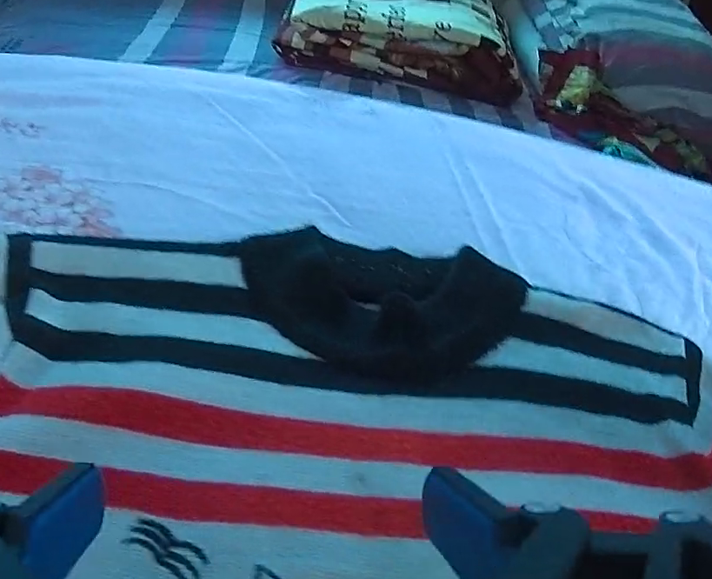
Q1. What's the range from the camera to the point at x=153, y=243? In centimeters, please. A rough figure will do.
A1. 34 cm

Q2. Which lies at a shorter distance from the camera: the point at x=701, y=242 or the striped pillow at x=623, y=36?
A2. The point at x=701, y=242

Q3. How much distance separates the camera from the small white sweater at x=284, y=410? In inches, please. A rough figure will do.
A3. 11 in

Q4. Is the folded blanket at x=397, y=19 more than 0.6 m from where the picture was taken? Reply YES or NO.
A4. YES

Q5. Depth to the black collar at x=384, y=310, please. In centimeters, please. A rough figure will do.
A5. 33 cm

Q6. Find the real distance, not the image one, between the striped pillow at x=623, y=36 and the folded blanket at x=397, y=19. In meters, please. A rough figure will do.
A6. 0.53 m

